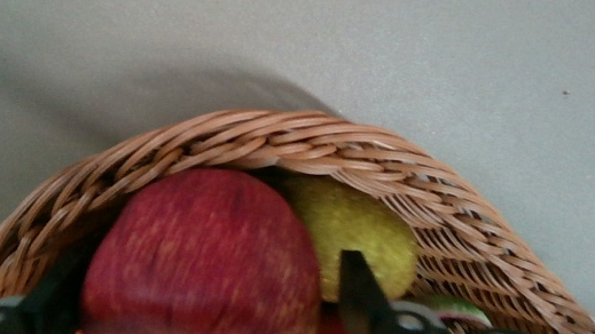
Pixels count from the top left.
Since the yellow-green fruit at (351, 231) won't move, the red apple at (202, 271) must go to the right in the image to meet it.
the yellow-green fruit at (351, 231) is the destination; in depth from the camera, the red apple at (202, 271) goes farther
